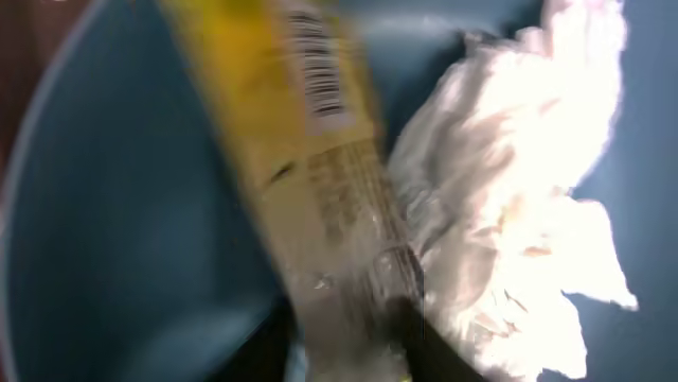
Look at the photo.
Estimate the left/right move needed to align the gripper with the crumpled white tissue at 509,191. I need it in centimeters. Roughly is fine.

5 to the right

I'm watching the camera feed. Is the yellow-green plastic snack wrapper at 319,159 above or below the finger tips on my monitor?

Above

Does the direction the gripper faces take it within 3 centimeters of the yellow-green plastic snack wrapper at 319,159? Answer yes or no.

No

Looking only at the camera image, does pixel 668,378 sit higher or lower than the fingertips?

Lower

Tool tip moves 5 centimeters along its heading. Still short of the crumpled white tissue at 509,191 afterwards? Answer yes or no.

No

